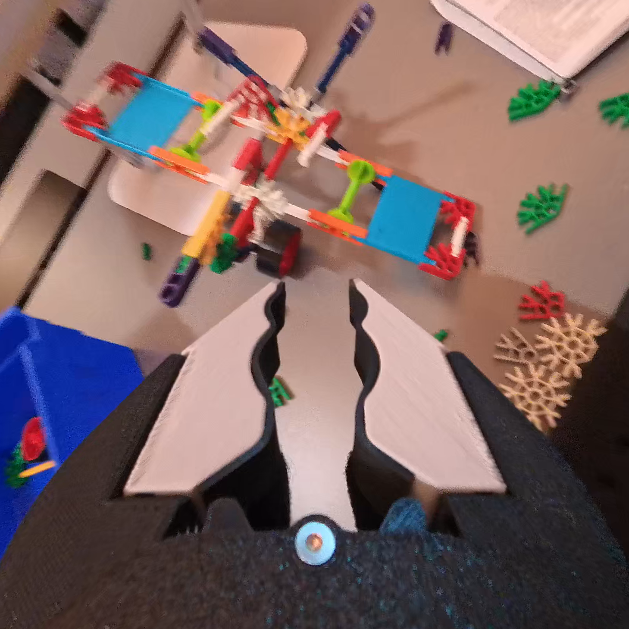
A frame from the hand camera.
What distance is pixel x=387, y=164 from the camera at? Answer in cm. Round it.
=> 28 centimeters
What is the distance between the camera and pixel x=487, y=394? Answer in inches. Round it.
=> 3 inches
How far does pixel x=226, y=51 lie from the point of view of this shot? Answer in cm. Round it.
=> 23 centimeters
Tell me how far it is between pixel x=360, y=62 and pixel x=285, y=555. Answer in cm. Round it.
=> 37 centimeters
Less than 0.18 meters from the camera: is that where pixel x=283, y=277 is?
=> No
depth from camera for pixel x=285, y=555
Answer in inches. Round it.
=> 2 inches
